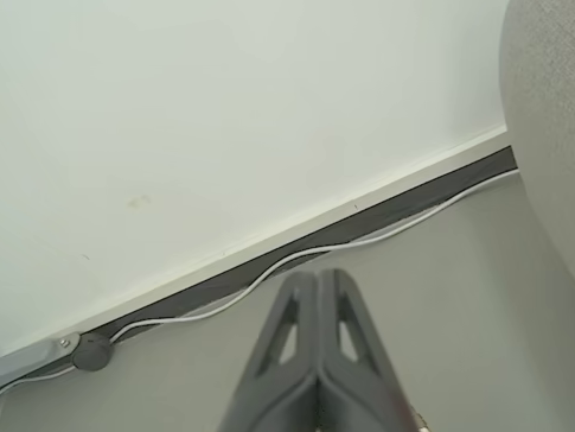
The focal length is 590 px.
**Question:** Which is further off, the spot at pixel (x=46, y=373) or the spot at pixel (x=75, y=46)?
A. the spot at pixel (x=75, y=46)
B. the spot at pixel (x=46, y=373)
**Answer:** B

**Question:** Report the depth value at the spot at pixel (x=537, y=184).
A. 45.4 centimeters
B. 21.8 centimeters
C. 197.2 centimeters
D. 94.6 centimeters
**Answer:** A

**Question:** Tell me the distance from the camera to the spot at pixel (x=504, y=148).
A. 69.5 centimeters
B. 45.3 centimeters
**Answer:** A

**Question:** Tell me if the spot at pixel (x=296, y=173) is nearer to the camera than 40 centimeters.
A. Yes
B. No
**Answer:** B

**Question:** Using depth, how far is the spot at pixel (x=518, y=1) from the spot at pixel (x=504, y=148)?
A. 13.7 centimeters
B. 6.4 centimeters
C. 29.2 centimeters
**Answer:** C

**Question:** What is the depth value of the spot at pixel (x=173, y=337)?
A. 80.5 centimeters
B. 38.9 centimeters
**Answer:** A

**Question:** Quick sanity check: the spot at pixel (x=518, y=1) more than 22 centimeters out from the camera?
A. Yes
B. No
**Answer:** A

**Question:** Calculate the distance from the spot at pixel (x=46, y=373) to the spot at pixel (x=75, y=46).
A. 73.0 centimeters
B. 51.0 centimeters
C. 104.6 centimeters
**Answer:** B

